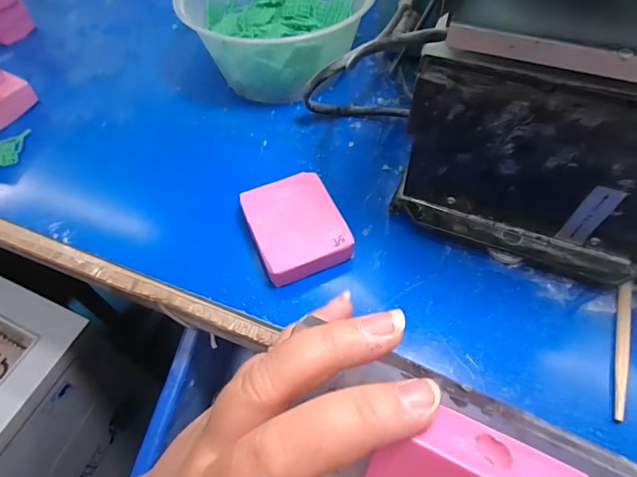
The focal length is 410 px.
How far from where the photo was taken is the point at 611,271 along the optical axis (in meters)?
0.249

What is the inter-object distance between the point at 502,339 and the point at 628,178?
0.352 ft

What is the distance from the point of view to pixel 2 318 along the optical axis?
17.91 inches

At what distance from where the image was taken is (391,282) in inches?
10.56

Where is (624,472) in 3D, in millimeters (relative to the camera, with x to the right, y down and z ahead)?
(82, 63, 116)

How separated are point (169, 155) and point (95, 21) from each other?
0.252 metres

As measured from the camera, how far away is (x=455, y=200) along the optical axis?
27.1 centimetres

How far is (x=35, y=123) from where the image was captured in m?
0.365

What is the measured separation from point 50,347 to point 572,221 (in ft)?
1.520

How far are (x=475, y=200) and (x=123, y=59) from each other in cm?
37.6

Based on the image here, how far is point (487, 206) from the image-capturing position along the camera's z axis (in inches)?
10.35

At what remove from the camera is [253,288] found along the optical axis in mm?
268

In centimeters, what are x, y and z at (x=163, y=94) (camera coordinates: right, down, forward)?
(-14.6, -13.7, 38.4)

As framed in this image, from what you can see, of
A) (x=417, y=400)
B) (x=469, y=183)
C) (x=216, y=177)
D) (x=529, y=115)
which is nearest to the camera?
(x=417, y=400)

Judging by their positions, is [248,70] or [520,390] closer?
[520,390]

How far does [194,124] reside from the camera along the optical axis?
0.358 m

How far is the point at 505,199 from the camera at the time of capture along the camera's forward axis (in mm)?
252

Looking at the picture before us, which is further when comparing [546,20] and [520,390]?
[520,390]

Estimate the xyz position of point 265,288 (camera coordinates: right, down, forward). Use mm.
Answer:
(-34, 32, 268)

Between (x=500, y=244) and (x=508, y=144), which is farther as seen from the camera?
(x=500, y=244)

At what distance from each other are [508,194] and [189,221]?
21.4 centimetres

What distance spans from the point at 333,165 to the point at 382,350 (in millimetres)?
221

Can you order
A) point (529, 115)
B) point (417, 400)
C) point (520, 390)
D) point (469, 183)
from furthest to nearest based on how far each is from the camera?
point (469, 183) → point (520, 390) → point (529, 115) → point (417, 400)
